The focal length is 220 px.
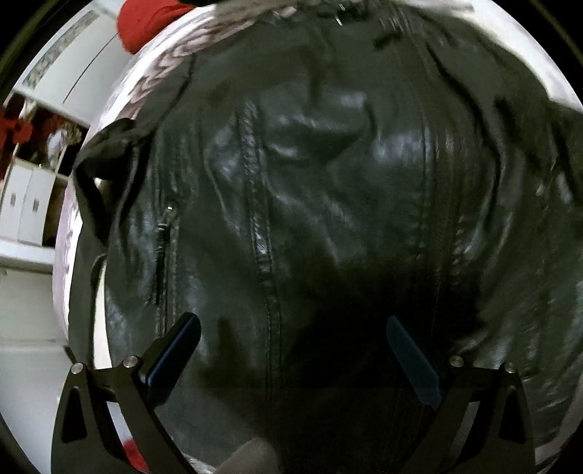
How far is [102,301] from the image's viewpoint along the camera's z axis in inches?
7.23

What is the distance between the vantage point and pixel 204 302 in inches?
5.22

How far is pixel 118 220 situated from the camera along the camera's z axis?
0.551 feet

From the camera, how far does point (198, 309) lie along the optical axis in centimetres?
13.3

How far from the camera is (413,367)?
7.5 cm

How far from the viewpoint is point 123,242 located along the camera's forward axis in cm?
16.2

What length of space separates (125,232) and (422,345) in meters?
0.231

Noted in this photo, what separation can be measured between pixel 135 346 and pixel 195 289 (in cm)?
9.0

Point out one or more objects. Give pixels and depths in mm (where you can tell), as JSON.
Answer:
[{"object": "pocket zip", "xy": [162, 233]}, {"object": "jacket", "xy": [328, 218]}, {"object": "red cloth", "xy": [145, 18]}, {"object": "blanket", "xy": [153, 80], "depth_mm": 266}]

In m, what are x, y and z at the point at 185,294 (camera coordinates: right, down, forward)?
(-0.071, 0.031, 0.137)

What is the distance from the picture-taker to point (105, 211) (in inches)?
6.93

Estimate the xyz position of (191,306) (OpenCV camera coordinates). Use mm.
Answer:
(-66, 38, 134)

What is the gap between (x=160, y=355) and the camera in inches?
2.85
